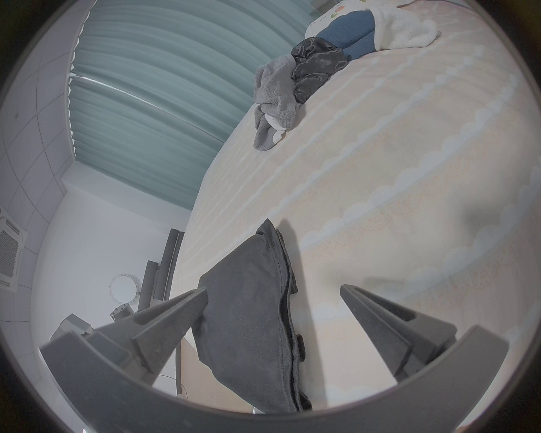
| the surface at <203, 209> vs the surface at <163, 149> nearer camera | the surface at <203, 209> |
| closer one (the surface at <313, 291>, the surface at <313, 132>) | the surface at <313, 291> |
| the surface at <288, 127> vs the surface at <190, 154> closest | the surface at <288, 127> |
